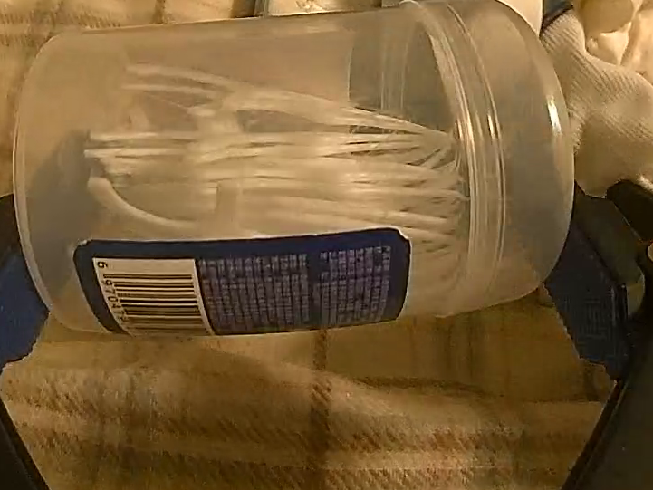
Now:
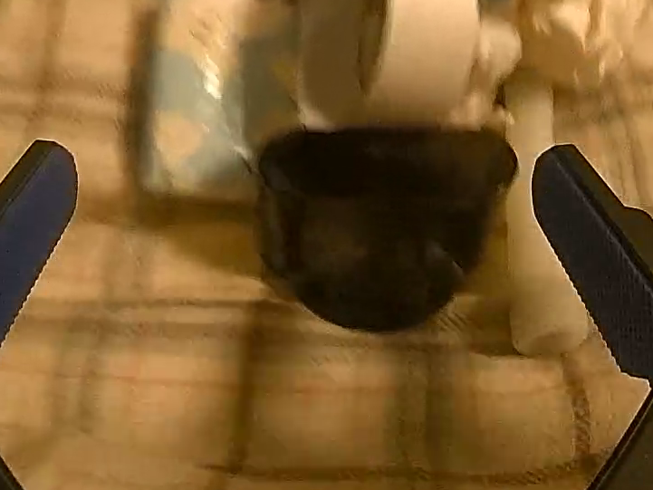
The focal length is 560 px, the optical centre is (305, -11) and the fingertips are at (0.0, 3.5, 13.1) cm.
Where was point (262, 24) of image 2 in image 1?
[352, 3]
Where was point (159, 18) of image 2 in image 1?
out of view
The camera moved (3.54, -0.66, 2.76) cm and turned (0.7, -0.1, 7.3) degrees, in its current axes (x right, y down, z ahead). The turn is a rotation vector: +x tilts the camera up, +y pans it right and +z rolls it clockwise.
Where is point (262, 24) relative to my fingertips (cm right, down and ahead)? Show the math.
Match in image 1: (352, 3)
Lens distortion: small
Without the rotation = (352, 3) rotated by (-0.7, 0.1, -7.3) degrees = (355, 4)
Shift in x = 355 - 262 = 93 px
Pixels from centre = 355 - 305 = 50 px
Depth = (focal length * move right - pixels from centre * move ahead) / shift = (560 * 3.54 - 50 * 2.76) / 93 = (1982.4 - 138) / 93 = 1844.4 / 93 = 19.8 cm
Right of the camera = (x - centre x) * depth / focal length = (262 - 305) * 19.8 / 560 = -1.5 cm
Down from the camera = (y - centre y) * depth / focal length = (24 - (-11)) * 19.8 / 560 = 1.2 cm
Offset = (right, down, depth) - fingertips = (-1.5, 1.2, 19.8) - (0.0, 3.5, 13.1) = (-1.5, -2.3, 6.7) cm
Between the fingers? no
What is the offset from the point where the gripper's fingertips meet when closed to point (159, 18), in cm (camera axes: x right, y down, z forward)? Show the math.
Match in image 1: out of view, so can't triangulate
Estimated depth ~ 18.5 cm
Right of the camera = (x - centre x) * depth / focal length = (159 - 305) * 18.5 / 560 = -4.8 cm
Down from the camera = (y - centre y) * depth / focal length = (18 - (-11)) * 18.5 / 560 = 1.0 cm
Offset = (right, down, depth) - fingertips = (-4.8, 1.0, 18.5) - (0.0, 3.5, 13.1) = (-4.8, -2.5, 5.4) cm
Between the fingers? no
